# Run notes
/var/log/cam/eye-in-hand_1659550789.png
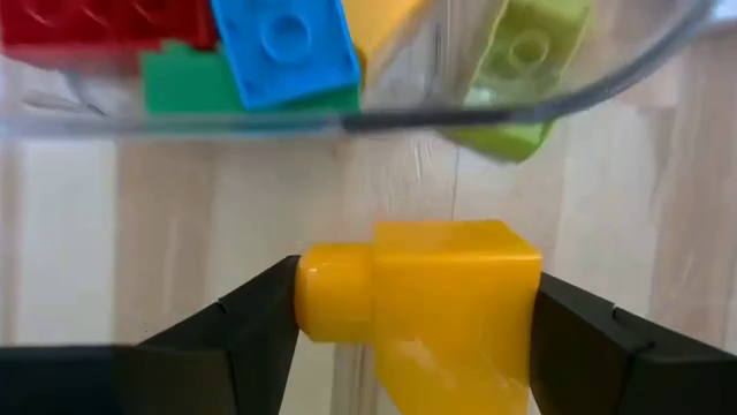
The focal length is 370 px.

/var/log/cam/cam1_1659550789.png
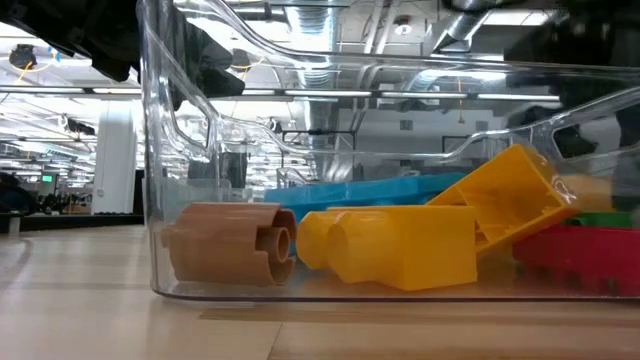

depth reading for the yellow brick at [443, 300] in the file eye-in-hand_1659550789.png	8.5cm
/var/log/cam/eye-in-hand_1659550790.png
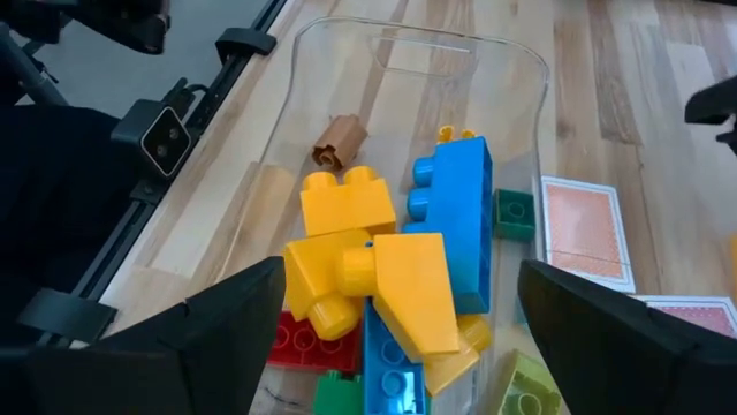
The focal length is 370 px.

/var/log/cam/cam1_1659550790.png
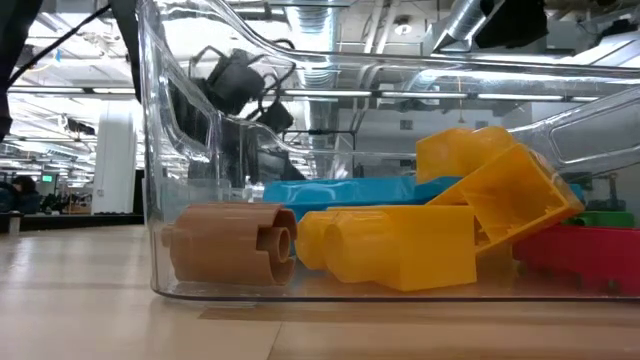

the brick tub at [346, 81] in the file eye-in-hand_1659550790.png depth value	38.6cm
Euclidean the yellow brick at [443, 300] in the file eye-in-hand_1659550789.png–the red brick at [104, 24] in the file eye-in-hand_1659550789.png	13.1cm
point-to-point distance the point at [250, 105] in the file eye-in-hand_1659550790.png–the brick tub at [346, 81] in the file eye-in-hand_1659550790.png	10.0cm
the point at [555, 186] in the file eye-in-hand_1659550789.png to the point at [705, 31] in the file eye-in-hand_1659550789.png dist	8.5cm
